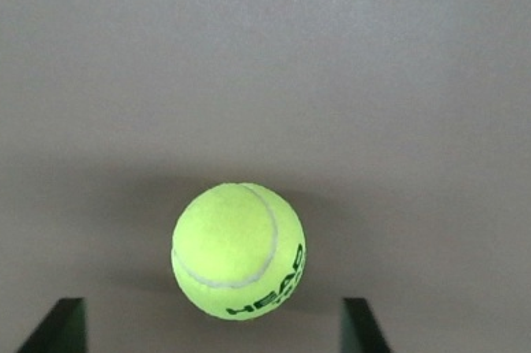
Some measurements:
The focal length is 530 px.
Moving straight along its axis, the tool tip reaches the level of the ball at (238,251) after 7.8 centimetres.
Laterally, the ball at (238,251) lies away from the gripper tips by 0.7 centimetres to the right.
